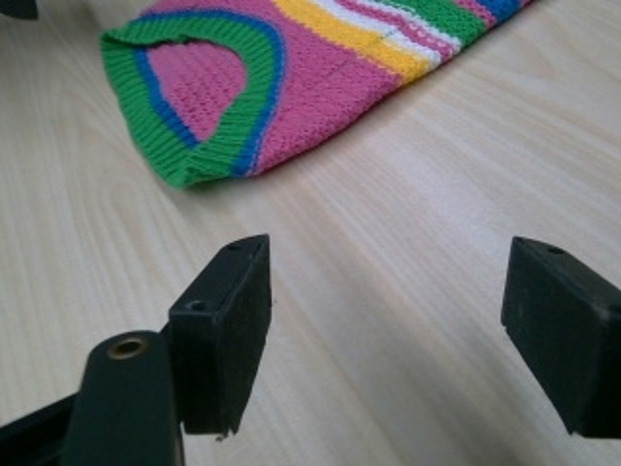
Nearer to camera: the surface at (251, 47), or the surface at (354, 400)?
(A) the surface at (251, 47)
(B) the surface at (354, 400)
-> (B)
Nearer to camera: the surface at (602, 364), or the sweater at (257, 88)?
(A) the sweater at (257, 88)
(B) the surface at (602, 364)
-> (B)
Nearer to camera: the surface at (544, 249), or the surface at (503, 210)?
(A) the surface at (503, 210)
(B) the surface at (544, 249)
-> (B)
How far back from the lens is the surface at (559, 214)?
(A) 5.0 in
(B) 10.6 in
-> (A)
How far back from the lens is the surface at (544, 235)?
(A) 1.5 in
(B) 5.0 in
(C) 2.8 in
-> (B)
how far is the surface at (544, 235) from the sweater at (257, 88) in real life
(A) 5.2 in
(B) 10.0 in
(C) 2.7 in
(D) 1.4 in
-> (A)
